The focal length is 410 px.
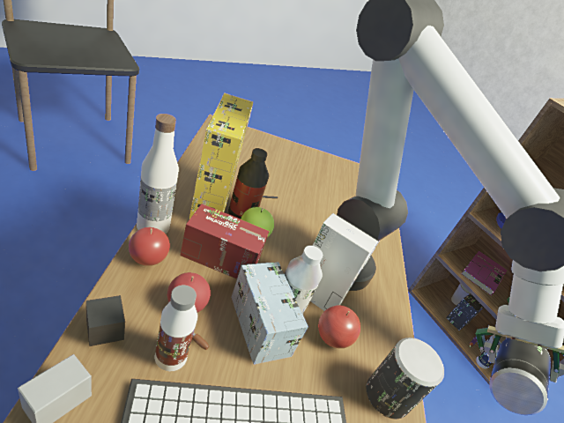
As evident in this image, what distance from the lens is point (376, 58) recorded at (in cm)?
60.1

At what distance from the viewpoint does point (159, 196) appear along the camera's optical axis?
0.701 m

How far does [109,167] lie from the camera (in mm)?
1856

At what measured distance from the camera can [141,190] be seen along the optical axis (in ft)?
2.317

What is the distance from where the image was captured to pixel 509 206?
0.568 m

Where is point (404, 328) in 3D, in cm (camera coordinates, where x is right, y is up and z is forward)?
(22.6, -21.6, 76.4)

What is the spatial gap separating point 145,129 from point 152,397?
1.847 metres

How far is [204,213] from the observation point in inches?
28.63

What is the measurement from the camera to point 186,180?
2.997 feet

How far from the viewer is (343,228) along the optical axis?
660mm

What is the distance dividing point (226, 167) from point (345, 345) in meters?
0.359

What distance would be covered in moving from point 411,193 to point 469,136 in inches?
76.39

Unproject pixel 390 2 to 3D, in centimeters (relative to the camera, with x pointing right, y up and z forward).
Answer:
(14.8, 28.5, 56.3)

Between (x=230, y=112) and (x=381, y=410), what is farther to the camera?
(x=230, y=112)

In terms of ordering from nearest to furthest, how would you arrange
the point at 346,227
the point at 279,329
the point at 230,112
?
the point at 279,329
the point at 346,227
the point at 230,112

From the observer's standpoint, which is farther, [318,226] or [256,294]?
[318,226]

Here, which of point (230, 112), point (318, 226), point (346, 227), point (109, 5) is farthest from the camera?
point (109, 5)

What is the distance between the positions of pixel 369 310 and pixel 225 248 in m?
0.297

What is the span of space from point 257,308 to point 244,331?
75 mm

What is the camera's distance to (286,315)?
1.984 feet

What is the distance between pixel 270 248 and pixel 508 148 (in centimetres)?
45.2

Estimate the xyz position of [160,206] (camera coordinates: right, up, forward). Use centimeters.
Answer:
(-21.0, 0.8, 71.7)

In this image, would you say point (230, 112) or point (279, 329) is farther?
point (230, 112)
